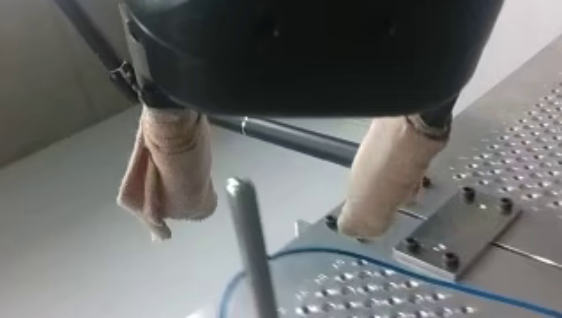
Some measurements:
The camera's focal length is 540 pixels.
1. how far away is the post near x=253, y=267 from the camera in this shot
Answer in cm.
Depth: 22.4 cm.
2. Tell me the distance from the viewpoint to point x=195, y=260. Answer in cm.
Estimated at 152.2 cm.
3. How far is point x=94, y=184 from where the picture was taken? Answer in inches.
79.0 in from the camera.
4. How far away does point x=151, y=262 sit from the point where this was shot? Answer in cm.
Around 153.6 cm.
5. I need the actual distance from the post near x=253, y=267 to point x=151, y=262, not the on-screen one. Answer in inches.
Estimated: 54.6 in.
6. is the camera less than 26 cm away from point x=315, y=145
No
